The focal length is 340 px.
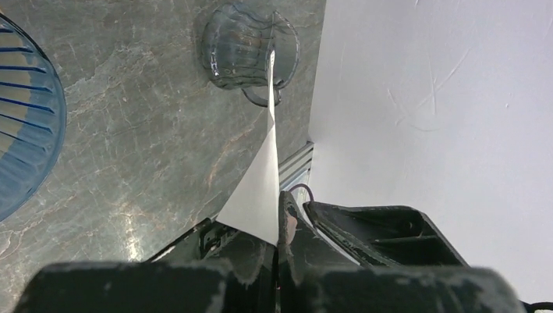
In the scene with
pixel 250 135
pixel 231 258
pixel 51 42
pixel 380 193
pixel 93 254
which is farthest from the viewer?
pixel 380 193

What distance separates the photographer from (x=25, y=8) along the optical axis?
245mm

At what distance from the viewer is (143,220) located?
1.380 feet

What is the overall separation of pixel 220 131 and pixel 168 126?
104mm

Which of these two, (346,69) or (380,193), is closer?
(346,69)

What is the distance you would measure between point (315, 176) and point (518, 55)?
0.492m

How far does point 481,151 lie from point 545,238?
0.215 m

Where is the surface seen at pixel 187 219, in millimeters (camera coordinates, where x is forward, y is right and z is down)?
(499, -131, 93)

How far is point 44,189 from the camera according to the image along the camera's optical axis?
0.986 ft

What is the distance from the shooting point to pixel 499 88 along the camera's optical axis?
595mm

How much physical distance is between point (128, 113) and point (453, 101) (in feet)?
1.889

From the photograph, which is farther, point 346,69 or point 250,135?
point 346,69

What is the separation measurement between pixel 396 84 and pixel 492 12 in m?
0.199

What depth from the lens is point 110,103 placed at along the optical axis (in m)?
0.329

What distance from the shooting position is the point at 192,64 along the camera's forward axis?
407 millimetres

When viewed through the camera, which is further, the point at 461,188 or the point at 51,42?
the point at 461,188

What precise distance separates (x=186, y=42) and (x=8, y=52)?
0.272 metres

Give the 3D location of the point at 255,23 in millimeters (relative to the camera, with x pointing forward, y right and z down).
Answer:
(383, -24, -152)

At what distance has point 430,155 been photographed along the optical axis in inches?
27.61

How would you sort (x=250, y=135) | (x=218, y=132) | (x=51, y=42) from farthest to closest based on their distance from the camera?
(x=250, y=135)
(x=218, y=132)
(x=51, y=42)

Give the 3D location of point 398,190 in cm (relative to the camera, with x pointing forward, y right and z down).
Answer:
(76.9, 27.9, 7.7)

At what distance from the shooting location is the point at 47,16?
259 mm

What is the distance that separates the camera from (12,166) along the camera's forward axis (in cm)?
15.0
